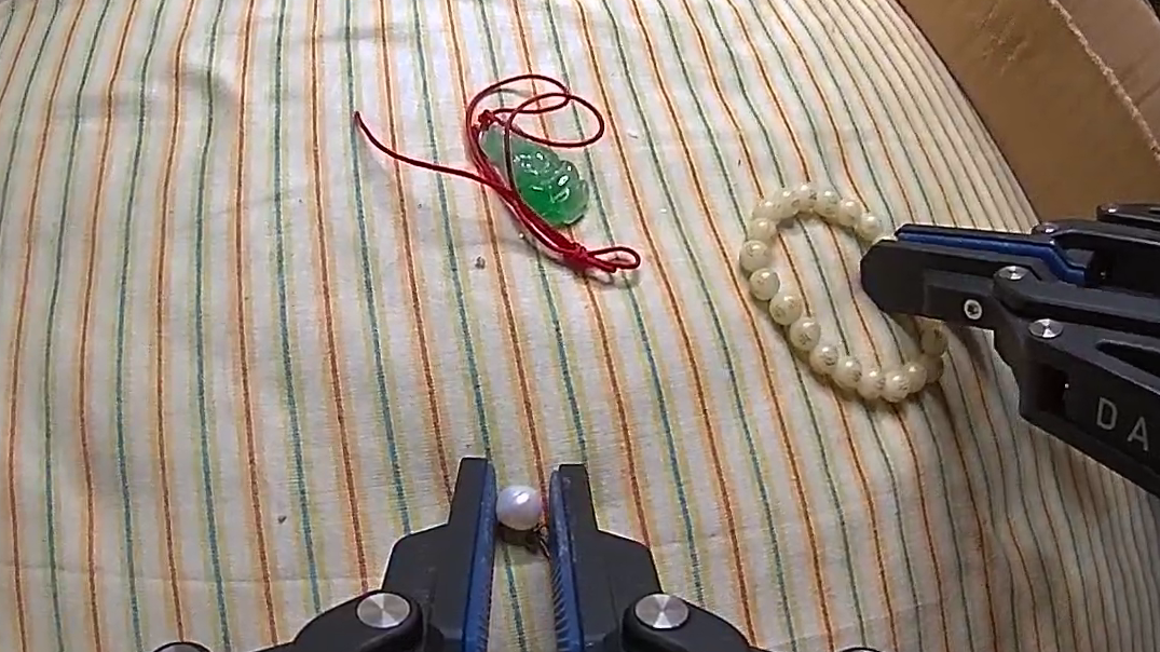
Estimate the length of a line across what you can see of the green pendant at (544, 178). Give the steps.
Real span ≈ 3.1 cm
Edges: (493, 127), (582, 216)
Span in pixels = √((582 − 493)² + (216 − 127)²) = 126 px
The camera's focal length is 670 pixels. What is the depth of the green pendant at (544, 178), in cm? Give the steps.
Depth = focal length × real span ÷ span in pixels = 670 × 3.1 ÷ 126 = 16.5 cm
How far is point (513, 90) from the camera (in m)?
0.164
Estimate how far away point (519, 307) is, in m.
0.140
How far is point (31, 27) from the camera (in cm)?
15.0
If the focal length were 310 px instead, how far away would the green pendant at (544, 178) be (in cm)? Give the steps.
Depth = focal length × real span ÷ span in pixels = 310 × 3.1 ÷ 126 = 7.6 cm
